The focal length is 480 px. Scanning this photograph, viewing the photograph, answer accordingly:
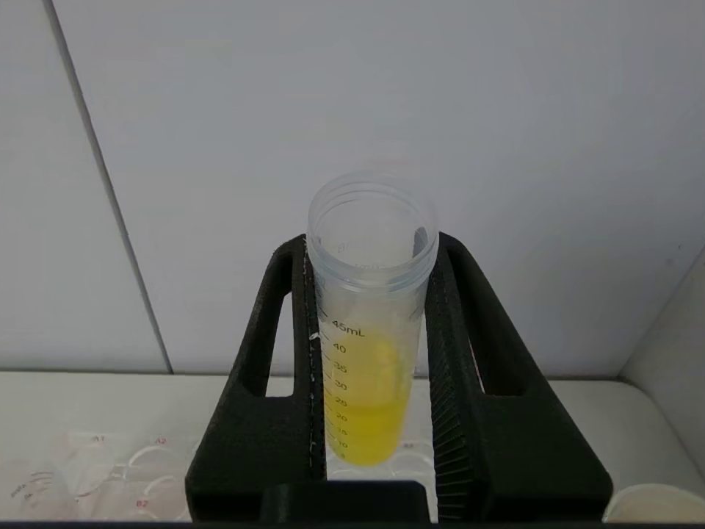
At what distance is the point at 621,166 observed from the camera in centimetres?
30.0

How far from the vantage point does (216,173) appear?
288 mm

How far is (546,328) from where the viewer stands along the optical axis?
388 millimetres

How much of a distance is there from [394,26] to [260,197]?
12.5cm

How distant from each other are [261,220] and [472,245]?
0.144m

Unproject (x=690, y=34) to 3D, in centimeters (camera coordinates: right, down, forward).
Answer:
(17.2, -11.7, 25.2)

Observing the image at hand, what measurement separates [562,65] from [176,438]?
34.9 cm

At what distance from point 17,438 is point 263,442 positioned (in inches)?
15.12

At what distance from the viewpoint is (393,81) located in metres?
0.258

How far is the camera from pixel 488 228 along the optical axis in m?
0.324

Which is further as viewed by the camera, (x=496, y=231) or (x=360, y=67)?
(x=496, y=231)

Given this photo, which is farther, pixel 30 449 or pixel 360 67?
pixel 30 449

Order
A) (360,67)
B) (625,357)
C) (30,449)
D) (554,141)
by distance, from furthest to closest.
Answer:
(625,357) > (30,449) > (554,141) > (360,67)

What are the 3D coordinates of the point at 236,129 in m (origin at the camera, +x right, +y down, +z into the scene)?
(-0.067, -0.077, 0.272)

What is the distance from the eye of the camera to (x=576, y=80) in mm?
264

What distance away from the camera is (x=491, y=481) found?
0.186 feet

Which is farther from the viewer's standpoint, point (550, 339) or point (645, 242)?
point (550, 339)

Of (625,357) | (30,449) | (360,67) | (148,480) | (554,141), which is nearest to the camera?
(360,67)

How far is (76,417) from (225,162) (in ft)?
0.786

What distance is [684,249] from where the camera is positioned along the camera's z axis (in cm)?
34.5

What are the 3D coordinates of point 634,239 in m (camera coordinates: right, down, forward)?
(0.194, -0.017, 0.337)

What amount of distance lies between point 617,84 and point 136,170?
0.279 metres

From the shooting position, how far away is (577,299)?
0.370m
